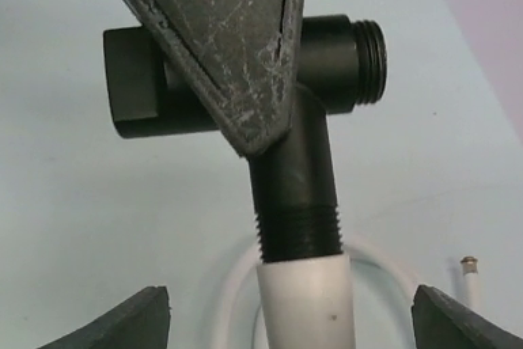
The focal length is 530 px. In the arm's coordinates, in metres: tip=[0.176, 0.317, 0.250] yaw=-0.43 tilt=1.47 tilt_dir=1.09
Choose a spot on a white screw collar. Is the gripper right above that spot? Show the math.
White screw collar: pixel (309, 317)
Where the gripper would land: (289, 297)
Offset right in the image ≈ -0.008 m (measured parallel to the ground, though from here the point appears right of the landing spot)
Offset up in the image ≈ -0.017 m
Image right, in the arm's axes = (cos(yaw), sin(yaw)) = (cos(-0.43), sin(-0.43)) = (0.909, -0.417)
Image up, in the arm's axes = (-sin(yaw), cos(yaw)) = (0.417, 0.909)
Move = offset right × image right + offset up × image up = -0.008 × (0.909, -0.417) + (-0.017) × (0.417, 0.909) = (-0.014, -0.012) m
Target = tip + move = (0.176, 0.317) + (-0.014, -0.012) = (0.162, 0.305) m
Length of the move = √((-0.014)² + (-0.012)²) = 0.018 m
Lined up (within 0.02 m)? 0.018 < 0.02, so yes
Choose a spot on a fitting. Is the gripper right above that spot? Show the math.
Fitting: pixel (322, 59)
Where the gripper would land: (289, 297)
Offset right in the image ≈ -0.019 m (measured parallel to the ground, though from here the point appears right of the landing spot)
Offset up in the image ≈ 0.034 m
Image right, in the arm's axes = (cos(yaw), sin(yaw)) = (cos(-0.43), sin(-0.43)) = (0.909, -0.417)
Image up, in the arm's axes = (-sin(yaw), cos(yaw)) = (0.417, 0.909)
Move = offset right × image right + offset up × image up = -0.019 × (0.909, -0.417) + 0.034 × (0.417, 0.909) = (-0.003, 0.039) m
Target = tip + move = (0.176, 0.317) + (-0.003, 0.039) = (0.173, 0.356) m
Length of the move = √((-0.003)² + 0.039²) = 0.039 m
Lined up (within 0.02 m)? 0.039 ≥ 0.02, so no
